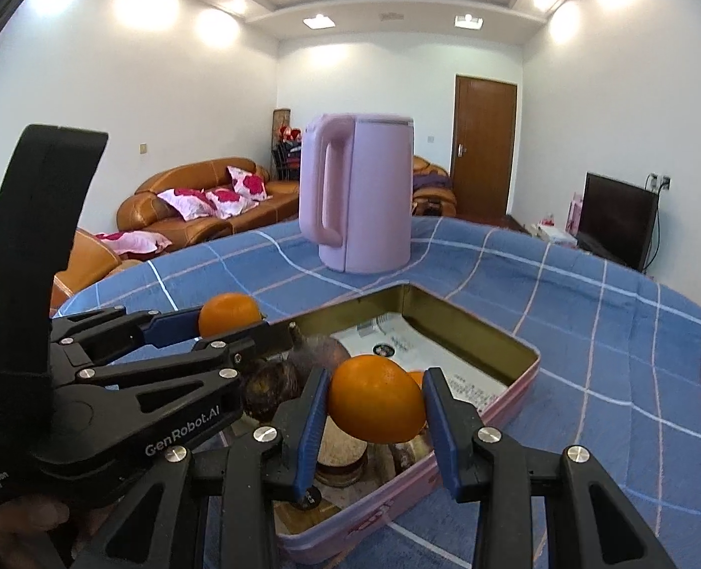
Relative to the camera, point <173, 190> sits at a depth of 202.9 centimeters.
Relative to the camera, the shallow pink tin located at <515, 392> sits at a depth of 16.1 centimeters.
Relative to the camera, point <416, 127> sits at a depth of 375.0 centimeters.
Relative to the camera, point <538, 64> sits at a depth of 244.4 centimeters.
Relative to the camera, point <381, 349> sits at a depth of 26.4 centimeters.
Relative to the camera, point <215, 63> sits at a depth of 256.2 centimeters.
